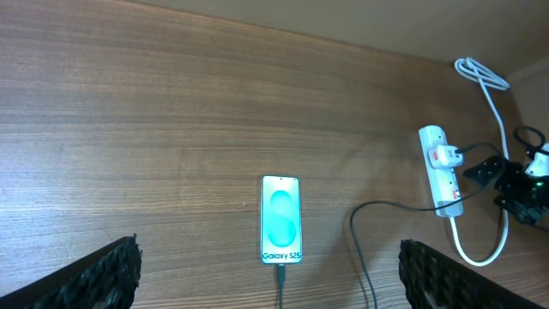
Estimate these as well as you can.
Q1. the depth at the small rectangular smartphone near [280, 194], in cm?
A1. It's roughly 48.6cm from the lens.

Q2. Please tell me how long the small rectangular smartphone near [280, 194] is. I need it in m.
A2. Looks like 0.144m.

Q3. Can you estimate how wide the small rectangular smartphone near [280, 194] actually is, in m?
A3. About 0.070m across.

